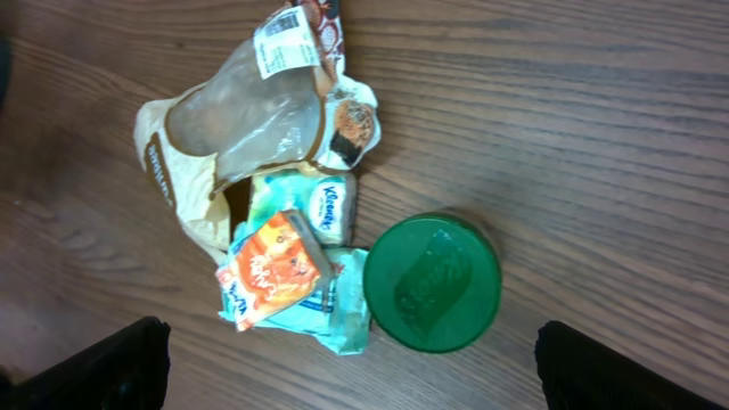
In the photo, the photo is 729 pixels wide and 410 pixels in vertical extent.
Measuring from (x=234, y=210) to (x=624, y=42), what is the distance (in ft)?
0.96

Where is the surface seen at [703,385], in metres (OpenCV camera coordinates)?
(0.191, 0.102, 0.206)

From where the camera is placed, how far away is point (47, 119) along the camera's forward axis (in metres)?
0.39

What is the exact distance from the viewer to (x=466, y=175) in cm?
24.8

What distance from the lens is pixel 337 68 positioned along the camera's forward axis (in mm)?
239

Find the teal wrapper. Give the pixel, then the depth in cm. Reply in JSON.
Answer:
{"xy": [341, 317], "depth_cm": 25.1}

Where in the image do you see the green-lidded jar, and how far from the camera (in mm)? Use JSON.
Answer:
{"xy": [433, 283], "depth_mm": 173}

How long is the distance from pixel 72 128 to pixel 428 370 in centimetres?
41.5

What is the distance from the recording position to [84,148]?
1.223ft

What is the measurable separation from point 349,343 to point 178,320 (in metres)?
0.18

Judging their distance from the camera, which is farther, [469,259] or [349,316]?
[349,316]

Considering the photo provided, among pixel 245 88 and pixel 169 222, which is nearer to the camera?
pixel 245 88

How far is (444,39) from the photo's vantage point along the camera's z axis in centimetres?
25.3

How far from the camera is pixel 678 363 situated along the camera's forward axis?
20.9 centimetres

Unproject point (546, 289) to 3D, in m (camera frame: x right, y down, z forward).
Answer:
(0.117, 0.055, 0.232)

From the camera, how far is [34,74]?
399 mm

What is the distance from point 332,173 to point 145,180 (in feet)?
0.70

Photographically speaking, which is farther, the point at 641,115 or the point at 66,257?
the point at 66,257

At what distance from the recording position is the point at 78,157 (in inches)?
14.81
